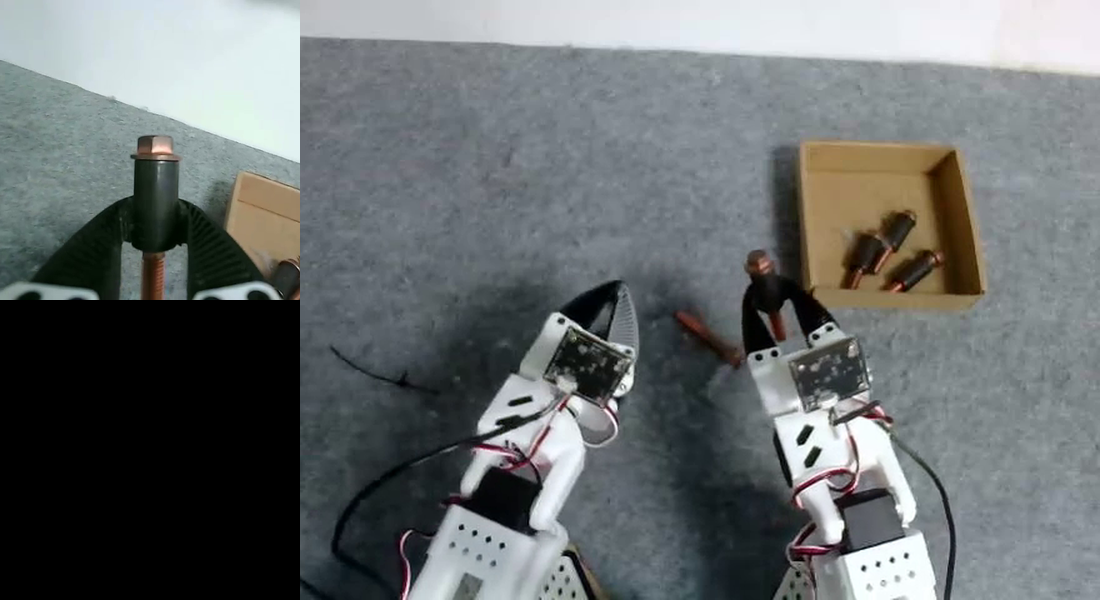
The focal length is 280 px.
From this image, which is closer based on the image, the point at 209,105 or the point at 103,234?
the point at 103,234

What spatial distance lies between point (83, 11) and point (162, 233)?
1.467ft

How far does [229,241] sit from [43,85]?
0.49 meters

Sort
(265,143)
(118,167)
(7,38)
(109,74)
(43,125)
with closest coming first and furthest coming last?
(118,167) → (43,125) → (265,143) → (109,74) → (7,38)

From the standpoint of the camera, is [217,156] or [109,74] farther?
[109,74]

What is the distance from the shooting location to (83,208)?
0.925ft

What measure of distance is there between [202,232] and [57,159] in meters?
0.27

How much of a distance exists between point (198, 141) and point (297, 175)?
0.15m

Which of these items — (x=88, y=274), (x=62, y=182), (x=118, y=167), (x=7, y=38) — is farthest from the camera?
(x=7, y=38)

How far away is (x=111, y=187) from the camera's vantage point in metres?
0.31

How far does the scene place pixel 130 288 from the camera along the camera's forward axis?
0.726ft

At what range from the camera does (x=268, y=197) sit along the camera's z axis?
0.31 meters

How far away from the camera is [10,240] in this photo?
24.0cm

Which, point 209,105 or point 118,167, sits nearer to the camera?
point 118,167

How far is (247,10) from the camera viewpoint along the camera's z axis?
14.63 inches

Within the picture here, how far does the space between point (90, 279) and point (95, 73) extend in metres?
0.47

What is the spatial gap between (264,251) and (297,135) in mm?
226

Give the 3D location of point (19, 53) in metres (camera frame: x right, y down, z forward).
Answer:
(-0.246, -0.182, 0.554)

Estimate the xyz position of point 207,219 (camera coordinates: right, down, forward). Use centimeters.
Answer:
(2.2, 2.7, 10.9)

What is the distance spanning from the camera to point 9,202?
10.77 inches

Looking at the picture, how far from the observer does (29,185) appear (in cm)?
29.6

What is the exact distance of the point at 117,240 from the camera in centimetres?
10.2

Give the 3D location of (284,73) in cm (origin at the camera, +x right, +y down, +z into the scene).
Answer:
(19.1, -10.9, 39.0)
